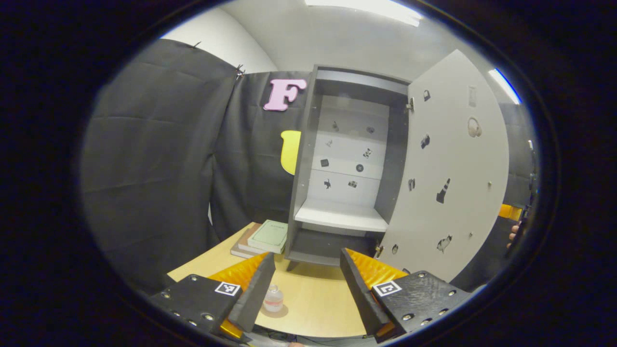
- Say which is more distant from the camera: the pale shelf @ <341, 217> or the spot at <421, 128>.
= pale shelf @ <341, 217>
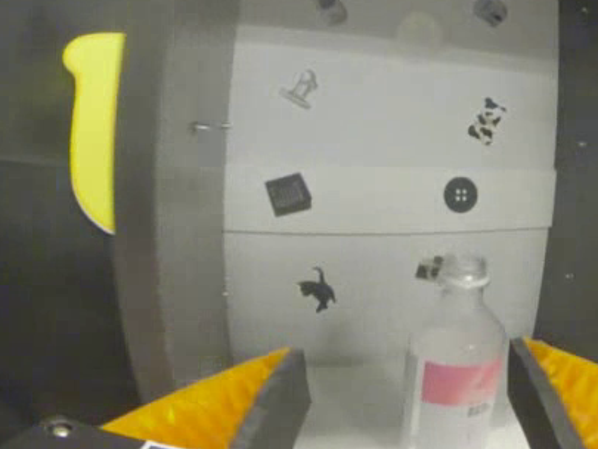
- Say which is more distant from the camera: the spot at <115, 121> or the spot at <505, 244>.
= spot at <505, 244>
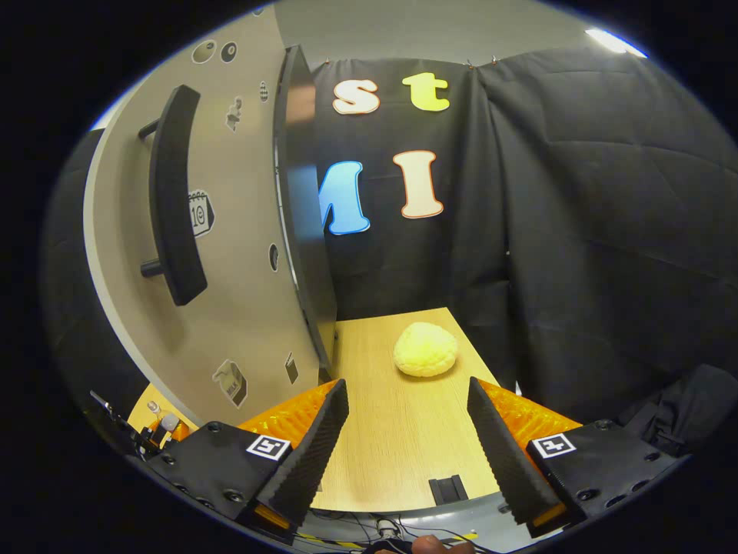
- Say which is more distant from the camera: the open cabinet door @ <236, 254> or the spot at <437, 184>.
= spot at <437, 184>
